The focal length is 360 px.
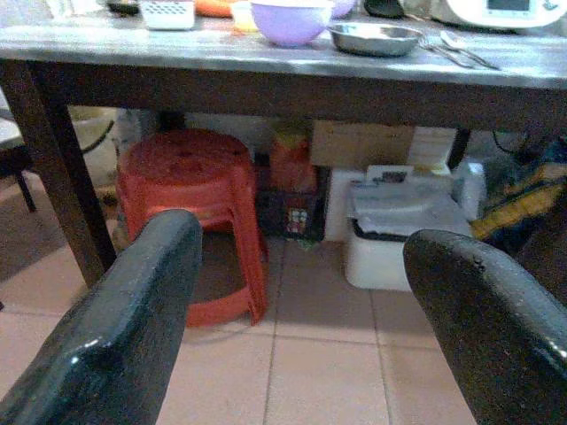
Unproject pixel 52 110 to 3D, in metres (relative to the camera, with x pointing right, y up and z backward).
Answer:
(-0.413, 0.185, -0.639)

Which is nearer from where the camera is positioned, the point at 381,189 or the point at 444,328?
the point at 444,328

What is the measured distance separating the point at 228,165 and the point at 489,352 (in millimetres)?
771

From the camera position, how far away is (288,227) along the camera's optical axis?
1309mm

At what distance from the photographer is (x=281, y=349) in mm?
952

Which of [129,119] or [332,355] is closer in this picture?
[332,355]

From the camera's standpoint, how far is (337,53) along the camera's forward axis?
572mm

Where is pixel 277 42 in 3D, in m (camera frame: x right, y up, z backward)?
(-0.012, 0.285, -0.595)

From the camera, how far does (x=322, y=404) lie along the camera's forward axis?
84.3 cm

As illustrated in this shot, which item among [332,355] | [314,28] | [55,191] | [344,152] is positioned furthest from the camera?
[344,152]

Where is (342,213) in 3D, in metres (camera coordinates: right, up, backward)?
(0.195, 0.000, -1.220)

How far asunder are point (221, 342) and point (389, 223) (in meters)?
0.56

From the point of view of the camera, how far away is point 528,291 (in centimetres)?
6.7

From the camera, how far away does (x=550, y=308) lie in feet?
0.21

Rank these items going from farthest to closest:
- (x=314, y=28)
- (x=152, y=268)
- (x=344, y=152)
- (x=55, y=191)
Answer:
(x=344, y=152)
(x=55, y=191)
(x=314, y=28)
(x=152, y=268)

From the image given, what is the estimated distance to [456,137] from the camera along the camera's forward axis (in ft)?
3.84

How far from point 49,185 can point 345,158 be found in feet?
2.58

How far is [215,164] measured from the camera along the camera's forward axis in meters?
0.81

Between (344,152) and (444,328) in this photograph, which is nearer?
(444,328)

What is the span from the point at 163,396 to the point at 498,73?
1.930 feet

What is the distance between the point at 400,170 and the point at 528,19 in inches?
18.23

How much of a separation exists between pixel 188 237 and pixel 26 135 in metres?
0.76

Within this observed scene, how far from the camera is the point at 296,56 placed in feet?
1.79
